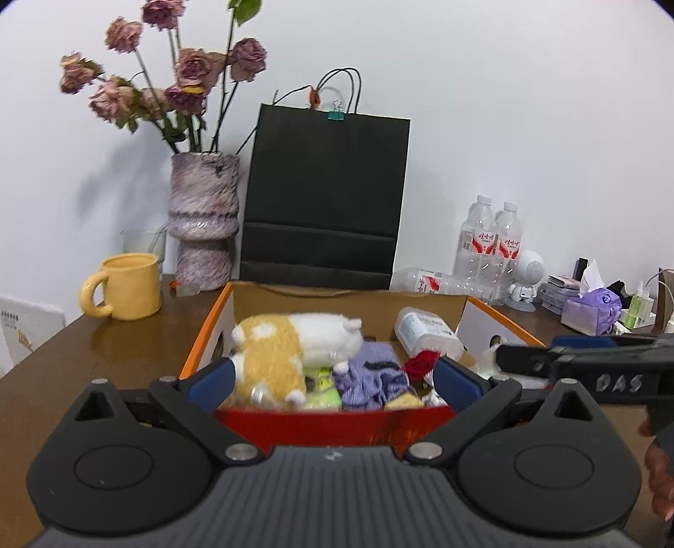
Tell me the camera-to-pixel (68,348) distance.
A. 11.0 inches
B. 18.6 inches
A
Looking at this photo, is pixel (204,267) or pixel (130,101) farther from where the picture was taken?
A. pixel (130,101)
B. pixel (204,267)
B
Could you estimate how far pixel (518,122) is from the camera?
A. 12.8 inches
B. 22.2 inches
B
